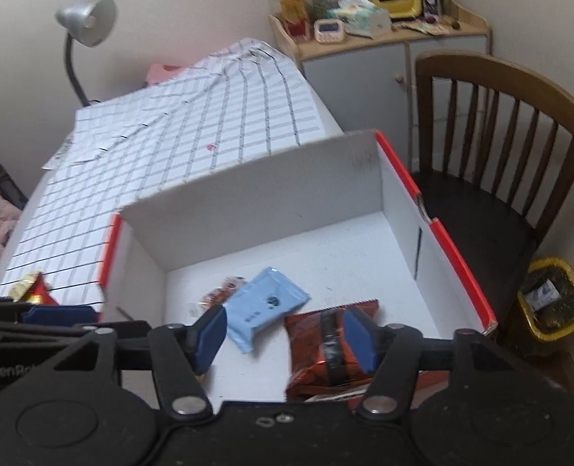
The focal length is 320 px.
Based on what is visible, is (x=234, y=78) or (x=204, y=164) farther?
(x=234, y=78)

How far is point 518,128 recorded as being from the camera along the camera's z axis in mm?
603

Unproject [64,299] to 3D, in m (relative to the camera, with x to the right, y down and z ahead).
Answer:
(-0.335, 0.098, 0.396)

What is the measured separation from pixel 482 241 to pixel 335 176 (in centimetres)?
51.7

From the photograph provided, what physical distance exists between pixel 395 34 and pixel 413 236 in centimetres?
72.8

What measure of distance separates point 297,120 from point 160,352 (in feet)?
1.716

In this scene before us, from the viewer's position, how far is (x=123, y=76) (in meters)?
0.927

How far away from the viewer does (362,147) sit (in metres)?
0.296

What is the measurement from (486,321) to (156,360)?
16.7cm

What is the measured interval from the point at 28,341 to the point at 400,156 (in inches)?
40.72

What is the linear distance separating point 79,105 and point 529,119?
1388 mm

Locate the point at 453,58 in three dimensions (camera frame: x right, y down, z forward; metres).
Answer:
(0.375, -0.395, 0.582)

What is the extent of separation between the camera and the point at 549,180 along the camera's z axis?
0.573 metres

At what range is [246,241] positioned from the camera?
0.363m

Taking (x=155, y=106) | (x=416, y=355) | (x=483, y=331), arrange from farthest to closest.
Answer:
(x=155, y=106)
(x=483, y=331)
(x=416, y=355)

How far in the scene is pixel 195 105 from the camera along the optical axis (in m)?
0.719

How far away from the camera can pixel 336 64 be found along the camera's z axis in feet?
2.379

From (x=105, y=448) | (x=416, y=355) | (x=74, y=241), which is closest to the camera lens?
(x=105, y=448)

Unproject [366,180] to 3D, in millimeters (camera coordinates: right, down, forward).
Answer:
(83, -55, 325)

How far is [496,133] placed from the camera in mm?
701

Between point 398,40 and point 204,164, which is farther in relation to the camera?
point 398,40

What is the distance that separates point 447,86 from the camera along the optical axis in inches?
27.84

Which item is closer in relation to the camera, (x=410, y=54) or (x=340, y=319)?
(x=340, y=319)
